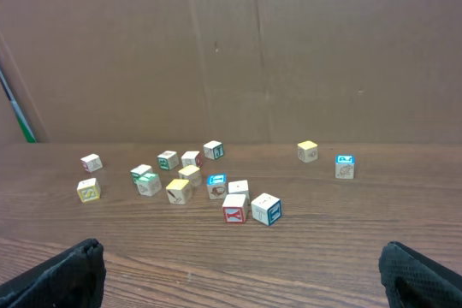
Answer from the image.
Question: For a 20 mm opening, is the Y-printed cube @ [266, 204] narrow enough? (yes/no)
Answer: No.

